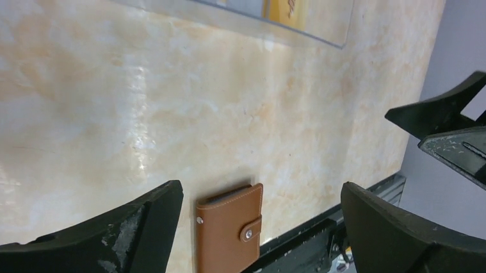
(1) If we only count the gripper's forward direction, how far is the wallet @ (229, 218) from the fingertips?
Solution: Approx. 1.9 inches.
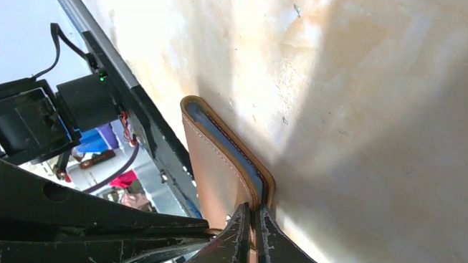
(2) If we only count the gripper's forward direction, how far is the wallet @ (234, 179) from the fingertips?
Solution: Approx. 0.6 inches.
